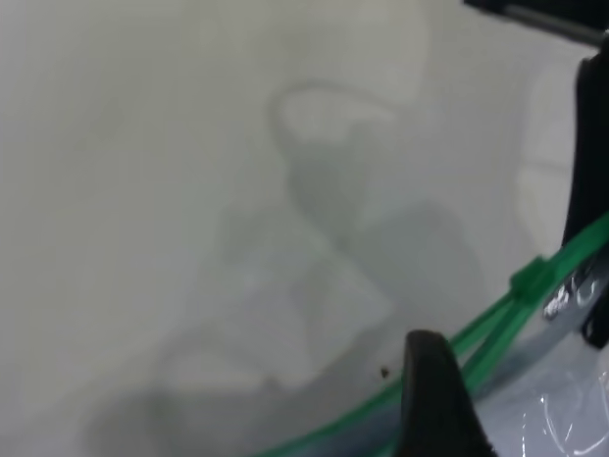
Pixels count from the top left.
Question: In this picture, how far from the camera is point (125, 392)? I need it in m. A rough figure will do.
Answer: 0.24

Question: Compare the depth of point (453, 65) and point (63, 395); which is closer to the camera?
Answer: point (63, 395)

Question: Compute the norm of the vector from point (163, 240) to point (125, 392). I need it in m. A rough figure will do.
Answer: 0.06

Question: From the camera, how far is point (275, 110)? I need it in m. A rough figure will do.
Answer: 0.29

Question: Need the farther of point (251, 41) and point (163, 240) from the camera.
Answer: point (251, 41)

